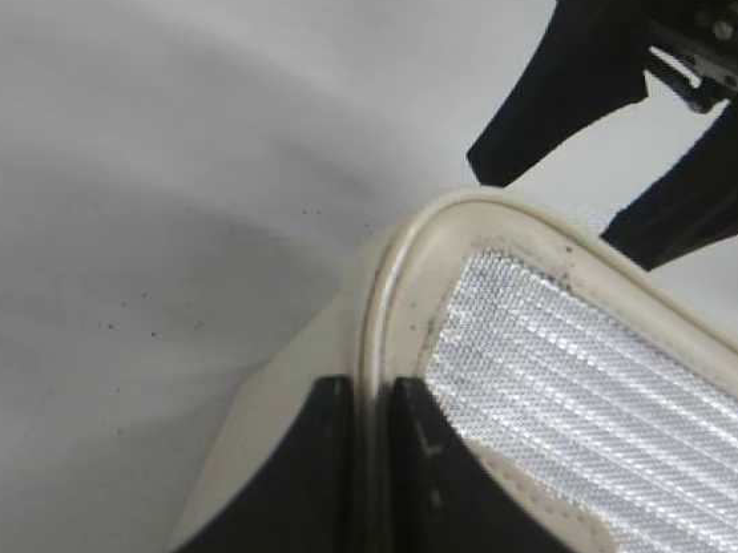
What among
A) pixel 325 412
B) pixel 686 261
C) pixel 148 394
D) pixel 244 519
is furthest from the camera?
pixel 686 261

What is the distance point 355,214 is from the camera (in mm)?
307

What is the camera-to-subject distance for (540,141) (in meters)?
0.212

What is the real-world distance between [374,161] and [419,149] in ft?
0.090

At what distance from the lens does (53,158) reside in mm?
267

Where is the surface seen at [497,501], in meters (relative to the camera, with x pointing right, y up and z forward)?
(0.015, -0.027, 0.080)

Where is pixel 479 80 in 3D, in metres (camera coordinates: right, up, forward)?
(0.062, 0.110, 0.364)

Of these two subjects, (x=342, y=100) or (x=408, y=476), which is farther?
(x=342, y=100)

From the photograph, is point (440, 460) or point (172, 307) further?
point (172, 307)

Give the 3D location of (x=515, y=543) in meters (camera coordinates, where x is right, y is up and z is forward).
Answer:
(0.015, -0.028, 0.071)

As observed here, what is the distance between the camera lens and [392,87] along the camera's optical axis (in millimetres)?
342

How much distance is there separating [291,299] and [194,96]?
10.7 centimetres

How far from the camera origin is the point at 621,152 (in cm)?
38.1

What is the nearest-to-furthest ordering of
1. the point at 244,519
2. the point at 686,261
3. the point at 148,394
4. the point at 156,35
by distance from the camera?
1. the point at 244,519
2. the point at 148,394
3. the point at 156,35
4. the point at 686,261

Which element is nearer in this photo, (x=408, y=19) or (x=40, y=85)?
(x=40, y=85)

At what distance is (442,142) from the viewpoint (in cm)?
34.0

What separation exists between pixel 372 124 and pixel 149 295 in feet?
0.462

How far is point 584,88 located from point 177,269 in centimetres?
16.9

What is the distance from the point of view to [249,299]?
0.900 feet

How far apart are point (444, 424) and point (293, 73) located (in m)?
0.260

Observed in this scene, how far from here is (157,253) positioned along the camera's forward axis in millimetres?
268

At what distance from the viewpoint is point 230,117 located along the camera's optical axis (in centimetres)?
30.2

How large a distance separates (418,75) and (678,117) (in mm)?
175
